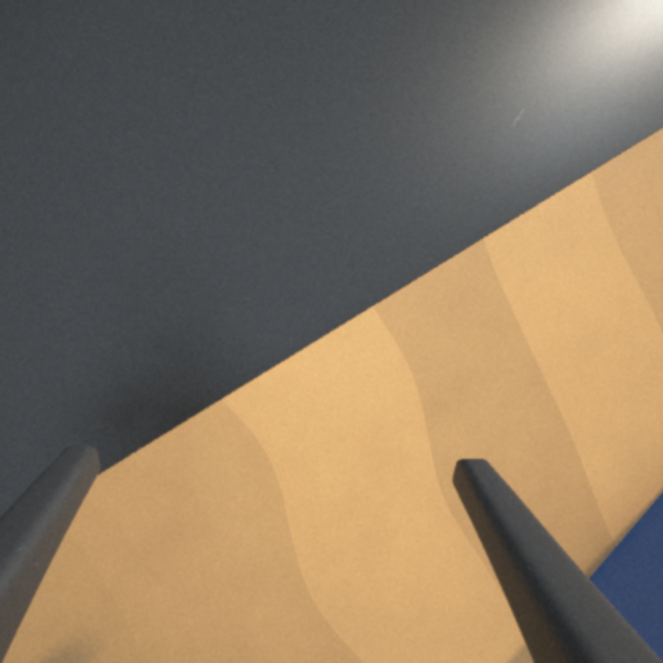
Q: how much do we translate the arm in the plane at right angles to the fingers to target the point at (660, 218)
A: Right by 0.153m and up by 0.037m.
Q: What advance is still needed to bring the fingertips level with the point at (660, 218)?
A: Approximately 0.104m.
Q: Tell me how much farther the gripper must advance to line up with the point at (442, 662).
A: Approximately 0.018m.
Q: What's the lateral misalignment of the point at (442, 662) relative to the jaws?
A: Right by 0.063m.
